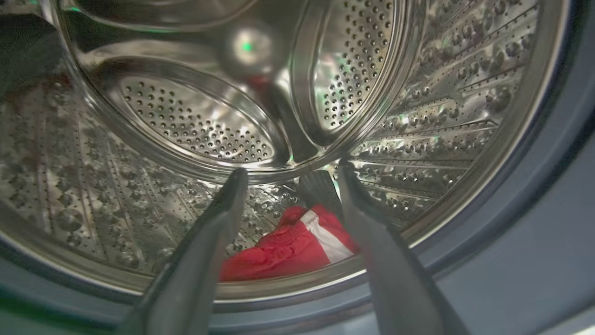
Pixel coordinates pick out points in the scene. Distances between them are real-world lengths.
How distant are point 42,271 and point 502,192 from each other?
300mm

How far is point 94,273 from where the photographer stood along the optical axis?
14.8 cm

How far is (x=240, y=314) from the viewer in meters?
0.20

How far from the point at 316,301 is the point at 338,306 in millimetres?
20

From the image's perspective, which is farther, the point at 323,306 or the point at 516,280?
the point at 323,306

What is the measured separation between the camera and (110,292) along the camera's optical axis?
0.496ft

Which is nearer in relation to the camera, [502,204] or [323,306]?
[502,204]

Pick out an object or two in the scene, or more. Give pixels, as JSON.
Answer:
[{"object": "drum", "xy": [195, 126]}, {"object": "red garment", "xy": [287, 251]}, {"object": "grey rubber ring", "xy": [512, 241]}]

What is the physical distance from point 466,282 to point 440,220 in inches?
2.13

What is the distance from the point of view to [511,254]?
145 millimetres

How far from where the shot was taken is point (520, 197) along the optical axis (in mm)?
149

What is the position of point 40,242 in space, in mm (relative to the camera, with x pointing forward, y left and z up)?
(133, 155, -49)

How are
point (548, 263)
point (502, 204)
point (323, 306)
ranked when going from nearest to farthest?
point (548, 263), point (502, 204), point (323, 306)

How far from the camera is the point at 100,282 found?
15.0 centimetres

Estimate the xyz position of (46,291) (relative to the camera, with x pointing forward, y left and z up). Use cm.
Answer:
(11.8, 13.6, -7.1)

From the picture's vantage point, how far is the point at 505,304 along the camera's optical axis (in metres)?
0.14

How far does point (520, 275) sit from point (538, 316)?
2.3 centimetres

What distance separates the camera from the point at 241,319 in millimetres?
198
